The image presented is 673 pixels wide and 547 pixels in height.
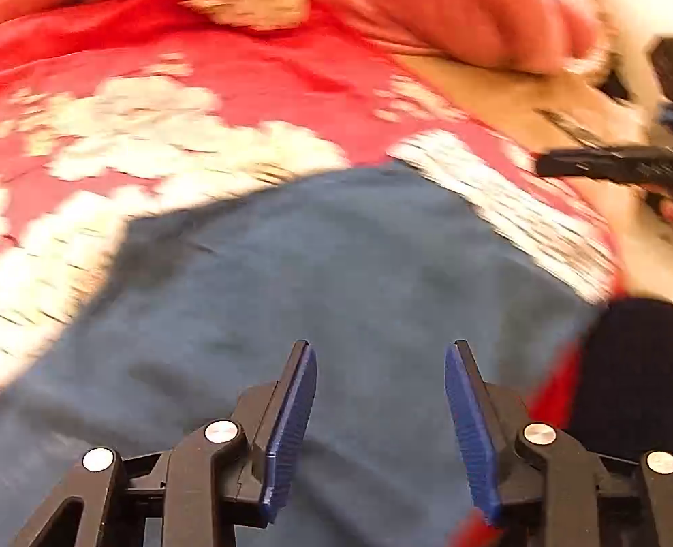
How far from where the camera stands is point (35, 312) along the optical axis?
20.6 cm

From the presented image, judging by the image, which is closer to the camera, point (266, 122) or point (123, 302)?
point (123, 302)

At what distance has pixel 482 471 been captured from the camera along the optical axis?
74 mm

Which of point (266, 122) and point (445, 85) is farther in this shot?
point (445, 85)

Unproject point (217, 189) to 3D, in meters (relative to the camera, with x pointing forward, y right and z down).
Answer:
(0.309, -0.092, -0.064)

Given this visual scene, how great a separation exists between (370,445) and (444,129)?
0.359 meters

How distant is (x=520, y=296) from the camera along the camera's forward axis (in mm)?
287

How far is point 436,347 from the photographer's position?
24.5cm

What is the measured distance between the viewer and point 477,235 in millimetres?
320

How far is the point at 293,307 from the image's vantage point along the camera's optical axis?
23.5 cm

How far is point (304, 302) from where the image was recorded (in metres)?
0.239

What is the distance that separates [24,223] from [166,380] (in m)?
0.174

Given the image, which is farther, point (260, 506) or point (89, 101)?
point (89, 101)

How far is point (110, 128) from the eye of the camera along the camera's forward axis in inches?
12.53

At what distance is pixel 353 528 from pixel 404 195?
253 millimetres

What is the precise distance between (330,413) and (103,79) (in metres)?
0.394

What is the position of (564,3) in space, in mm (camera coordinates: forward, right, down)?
(574, 412, -502)

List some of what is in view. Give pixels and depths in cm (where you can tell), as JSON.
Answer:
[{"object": "white lace cuff", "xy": [515, 207]}, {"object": "red floral bedspread", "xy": [120, 90], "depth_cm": 35.2}]
